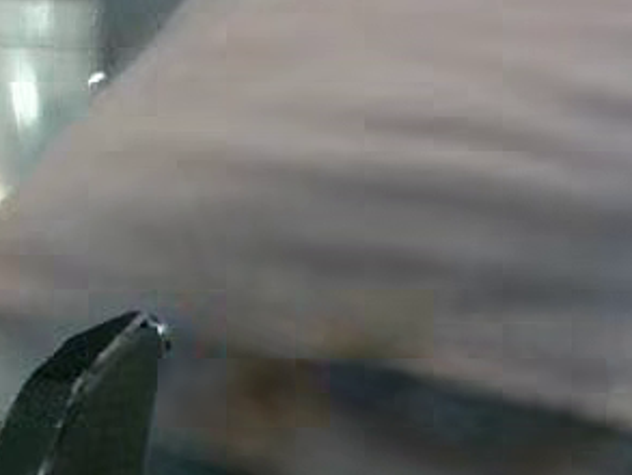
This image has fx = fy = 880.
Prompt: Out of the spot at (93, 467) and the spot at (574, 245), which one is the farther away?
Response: The spot at (574, 245).

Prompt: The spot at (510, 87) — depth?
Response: ~17.0 cm.

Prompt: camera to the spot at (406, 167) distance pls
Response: ~17.0 cm.

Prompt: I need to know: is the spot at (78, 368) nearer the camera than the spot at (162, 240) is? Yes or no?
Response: Yes.

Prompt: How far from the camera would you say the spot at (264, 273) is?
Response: ~18.2 cm.

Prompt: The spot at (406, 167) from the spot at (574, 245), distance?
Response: ~3.5 cm.

